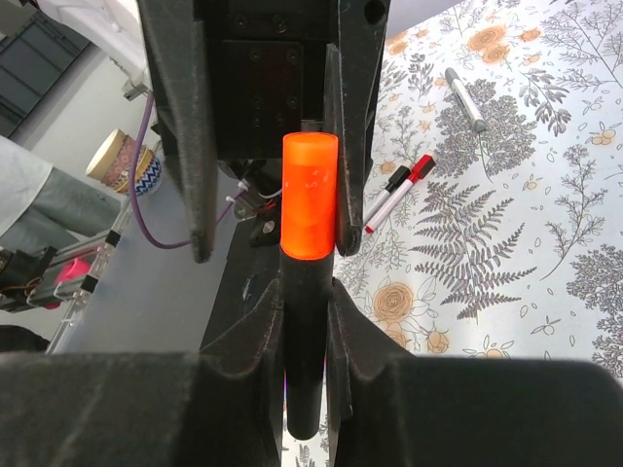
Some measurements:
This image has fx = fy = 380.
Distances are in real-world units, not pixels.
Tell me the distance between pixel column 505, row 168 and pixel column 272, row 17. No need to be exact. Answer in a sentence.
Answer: My estimate is 0.29 metres.
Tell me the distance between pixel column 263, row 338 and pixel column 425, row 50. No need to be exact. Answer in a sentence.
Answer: My estimate is 0.56 metres.
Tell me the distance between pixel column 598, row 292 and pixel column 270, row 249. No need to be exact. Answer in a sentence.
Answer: My estimate is 0.34 metres.
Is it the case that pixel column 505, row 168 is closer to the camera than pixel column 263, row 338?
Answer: No
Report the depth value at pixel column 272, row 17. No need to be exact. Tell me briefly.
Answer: About 0.15 metres from the camera.
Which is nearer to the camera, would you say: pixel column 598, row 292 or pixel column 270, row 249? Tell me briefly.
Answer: Closer: pixel column 598, row 292
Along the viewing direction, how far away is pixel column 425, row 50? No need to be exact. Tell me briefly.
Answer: Looks like 0.54 metres.
